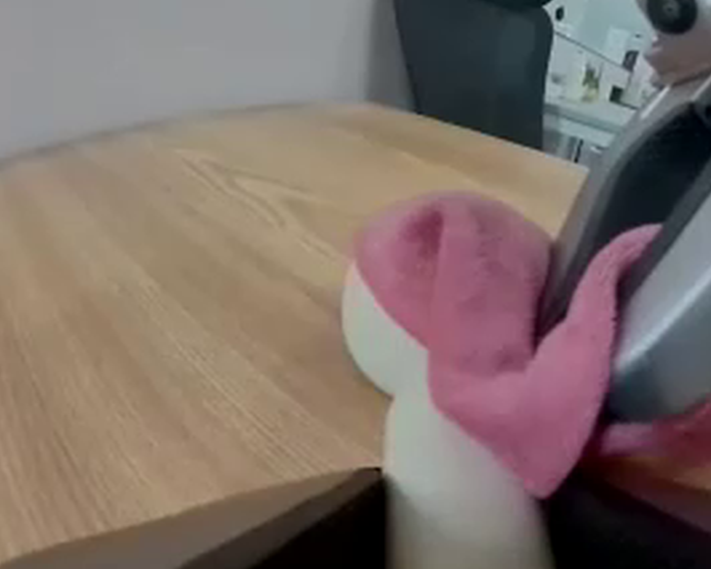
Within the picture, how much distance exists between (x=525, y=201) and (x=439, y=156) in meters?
0.127

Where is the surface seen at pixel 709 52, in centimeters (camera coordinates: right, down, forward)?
(10.3, -7.3, 8.1)

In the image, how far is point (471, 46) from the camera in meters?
0.716

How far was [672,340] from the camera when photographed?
59 millimetres

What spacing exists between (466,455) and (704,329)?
6.0 cm

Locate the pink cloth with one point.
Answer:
(477, 327)

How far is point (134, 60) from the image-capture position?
0.418 metres

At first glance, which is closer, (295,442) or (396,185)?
(295,442)

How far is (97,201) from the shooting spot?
11.04 inches

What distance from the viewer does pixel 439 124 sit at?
55.5cm

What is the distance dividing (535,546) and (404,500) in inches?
1.26

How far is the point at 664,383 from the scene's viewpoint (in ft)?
0.205

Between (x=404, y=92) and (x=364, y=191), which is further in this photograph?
(x=404, y=92)

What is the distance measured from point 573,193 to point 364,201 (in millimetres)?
220

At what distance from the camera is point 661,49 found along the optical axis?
100 millimetres

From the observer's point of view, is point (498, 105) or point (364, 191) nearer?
point (364, 191)

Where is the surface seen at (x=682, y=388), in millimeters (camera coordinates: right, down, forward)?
(63, 22, 61)

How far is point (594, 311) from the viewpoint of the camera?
0.233 ft
